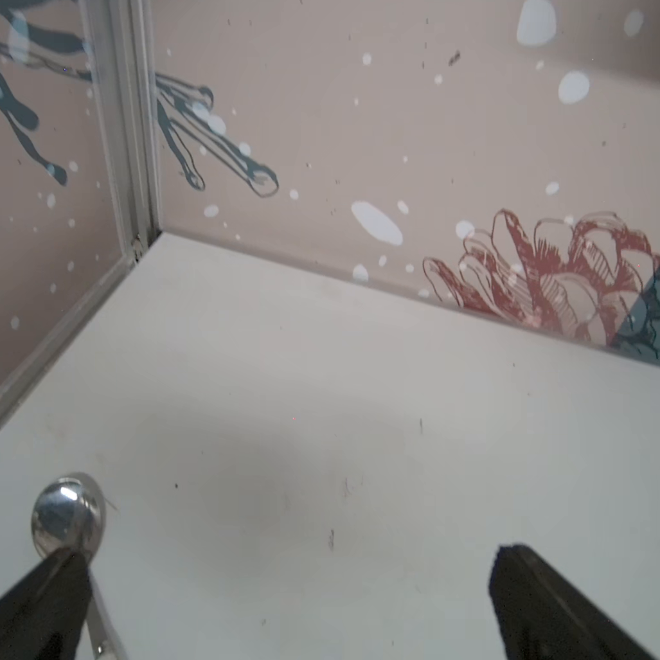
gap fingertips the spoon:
0.23 metres
